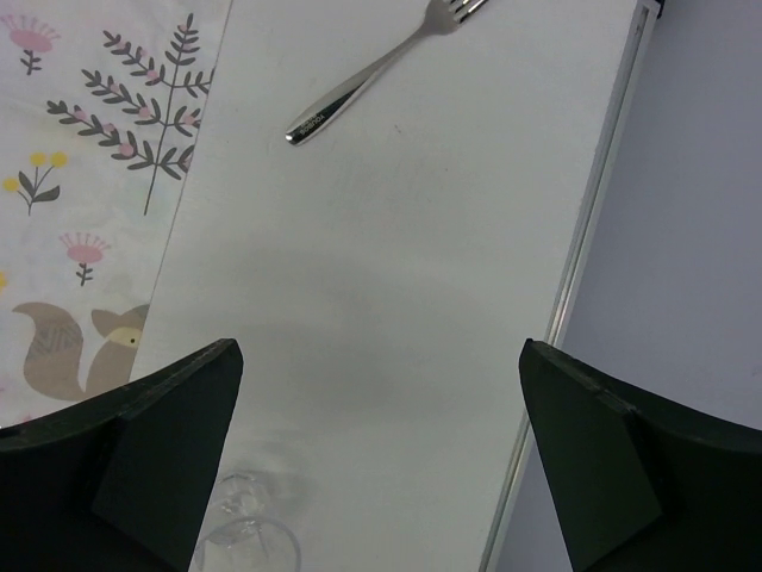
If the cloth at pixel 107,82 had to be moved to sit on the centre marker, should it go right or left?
right
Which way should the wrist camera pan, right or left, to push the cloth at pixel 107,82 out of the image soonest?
right
